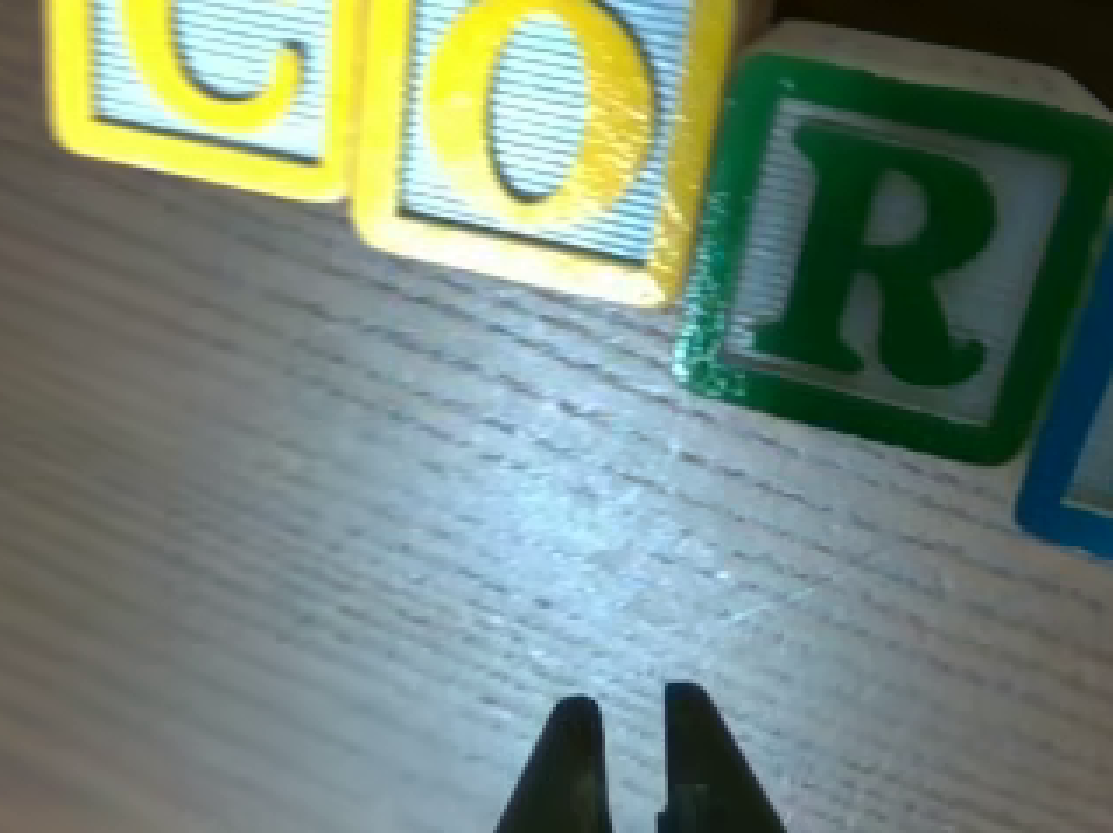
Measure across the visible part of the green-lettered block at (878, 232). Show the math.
True span: about 2.9 cm
Edges: (712, 191), (1082, 283)
Span in pixels = sqrt((1082 - 712)^2 + (283 - 191)^2) = 381 px
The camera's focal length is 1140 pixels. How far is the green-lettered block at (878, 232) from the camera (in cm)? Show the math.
Distance = focal length * true span / span in pixels = 1140 * 2.9 / 381 = 8.7 cm
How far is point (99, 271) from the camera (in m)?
0.144
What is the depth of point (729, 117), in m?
0.089
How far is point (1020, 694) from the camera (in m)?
0.135
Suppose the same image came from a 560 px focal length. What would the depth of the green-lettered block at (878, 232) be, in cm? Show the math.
Distance = focal length * true span / span in pixels = 560 * 2.9 / 381 = 4.3 cm
